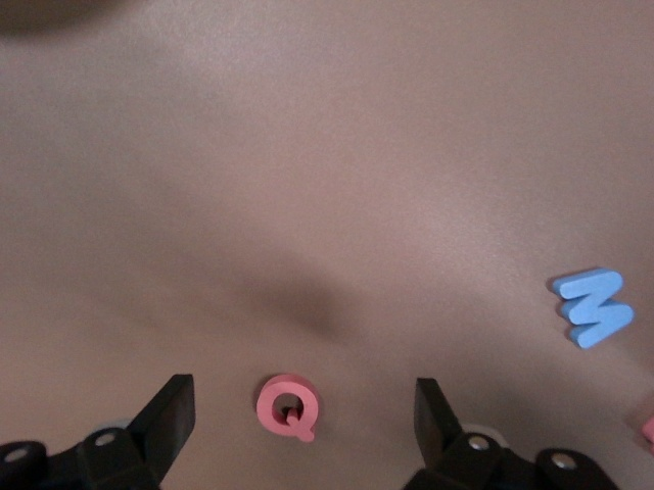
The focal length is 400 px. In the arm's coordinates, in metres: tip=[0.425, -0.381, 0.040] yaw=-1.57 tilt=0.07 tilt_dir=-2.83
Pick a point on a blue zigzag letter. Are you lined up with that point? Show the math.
Blue zigzag letter: pixel (591, 308)
Where the gripper would land: (309, 352)
Offset right in the picture ≈ 0.145 m
Offset up in the picture ≈ 0.023 m
Picture right, in the arm's axes = (cos(yaw), sin(yaw)) = (cos(-1.57), sin(-1.57)) = (0.001, -1.000)
Picture up, in the arm's axes = (-sin(yaw), cos(yaw)) = (1.000, 0.001)
Move = offset right × picture right + offset up × picture up = 0.145 × (0.001, -1.000) + 0.023 × (1.000, 0.001) = (0.023, -0.145) m
New position = tip + move = (0.425, -0.381) + (0.023, -0.145) = (0.448, -0.526) m
Length of the move = √(0.023² + (-0.145)²) = 0.147 m
Lined up (within 0.02 m)? 0.147 ≥ 0.02, so no
